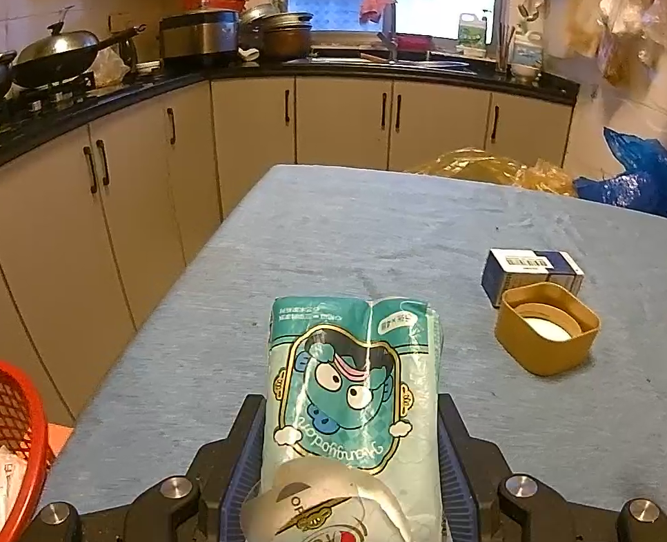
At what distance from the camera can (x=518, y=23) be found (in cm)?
159.2

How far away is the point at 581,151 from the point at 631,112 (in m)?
0.375

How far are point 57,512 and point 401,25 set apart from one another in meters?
2.260

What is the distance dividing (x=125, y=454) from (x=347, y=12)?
225.9 centimetres

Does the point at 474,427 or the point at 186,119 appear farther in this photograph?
the point at 186,119

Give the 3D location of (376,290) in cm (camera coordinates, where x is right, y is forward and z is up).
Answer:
(3.4, 33.1, -1.5)

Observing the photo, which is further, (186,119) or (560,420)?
(186,119)

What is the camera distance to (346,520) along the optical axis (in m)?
0.085

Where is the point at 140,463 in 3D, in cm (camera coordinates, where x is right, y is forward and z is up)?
(-10.1, 18.7, -9.8)

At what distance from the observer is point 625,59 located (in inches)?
35.12

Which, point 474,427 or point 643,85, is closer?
point 474,427

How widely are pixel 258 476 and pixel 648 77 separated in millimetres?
1245

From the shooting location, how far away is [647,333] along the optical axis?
286mm

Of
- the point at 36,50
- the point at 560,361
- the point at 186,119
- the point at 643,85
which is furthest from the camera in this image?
the point at 186,119

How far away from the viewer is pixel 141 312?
1.283 meters

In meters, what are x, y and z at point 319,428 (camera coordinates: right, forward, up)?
(-0.004, 0.099, -0.039)

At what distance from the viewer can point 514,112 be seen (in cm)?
141.3

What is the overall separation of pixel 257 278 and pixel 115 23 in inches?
74.86

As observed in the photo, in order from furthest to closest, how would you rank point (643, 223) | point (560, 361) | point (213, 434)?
point (643, 223)
point (560, 361)
point (213, 434)

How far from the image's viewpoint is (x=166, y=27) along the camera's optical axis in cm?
142.5

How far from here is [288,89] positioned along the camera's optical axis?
1.519 m

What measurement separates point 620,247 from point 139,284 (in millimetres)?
1280

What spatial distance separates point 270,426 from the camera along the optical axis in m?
0.100
